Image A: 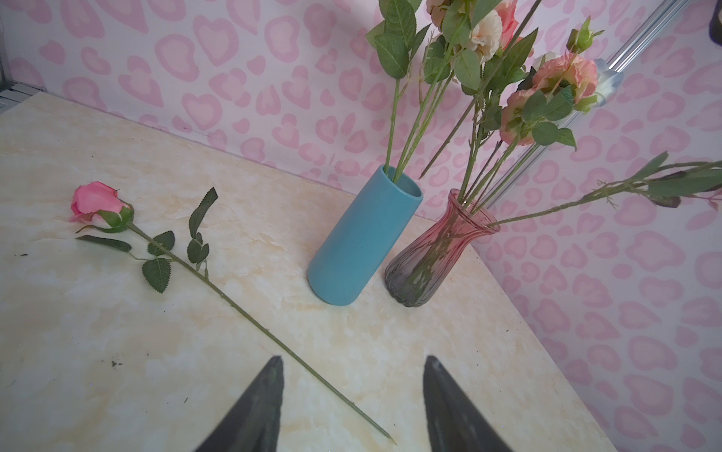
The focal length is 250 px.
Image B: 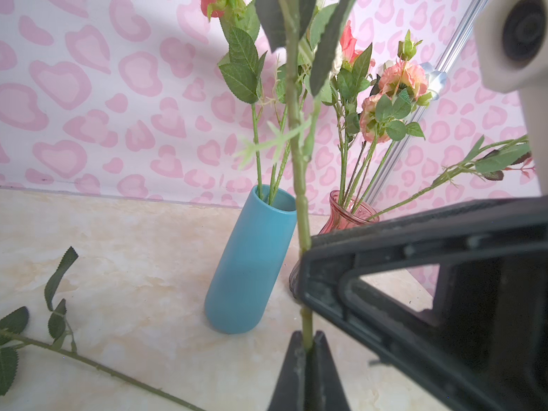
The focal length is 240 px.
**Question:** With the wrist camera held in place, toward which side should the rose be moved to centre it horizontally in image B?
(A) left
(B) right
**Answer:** A

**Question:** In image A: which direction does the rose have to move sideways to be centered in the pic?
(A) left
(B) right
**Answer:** B

